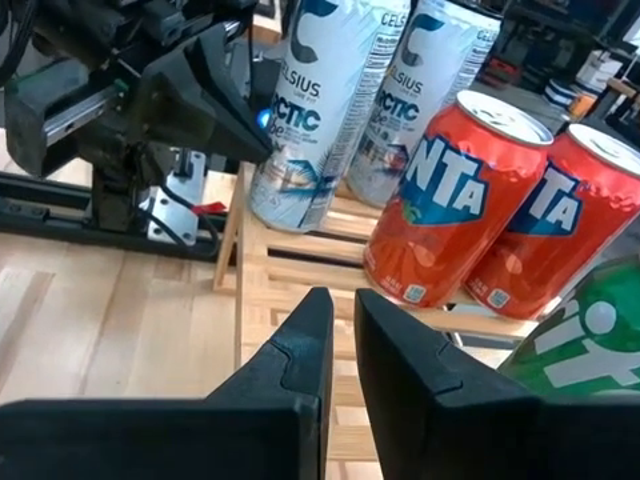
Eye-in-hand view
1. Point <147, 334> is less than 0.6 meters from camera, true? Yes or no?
Yes.
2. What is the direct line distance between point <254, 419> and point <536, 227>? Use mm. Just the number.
258
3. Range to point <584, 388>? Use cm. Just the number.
14.7
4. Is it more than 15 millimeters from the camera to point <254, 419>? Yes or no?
Yes.
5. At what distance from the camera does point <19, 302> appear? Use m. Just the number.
0.371
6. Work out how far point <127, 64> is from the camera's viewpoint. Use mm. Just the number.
212
